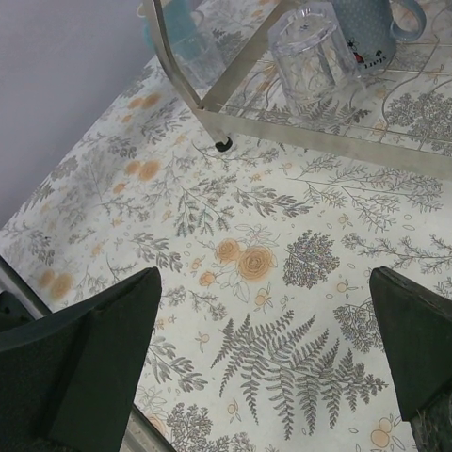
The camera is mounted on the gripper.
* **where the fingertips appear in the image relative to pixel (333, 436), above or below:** above
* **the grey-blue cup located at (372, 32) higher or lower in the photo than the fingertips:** higher
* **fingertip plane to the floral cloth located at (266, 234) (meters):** 0.171
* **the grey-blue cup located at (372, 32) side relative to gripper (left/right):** right
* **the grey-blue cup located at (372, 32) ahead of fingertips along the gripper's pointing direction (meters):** 0.304
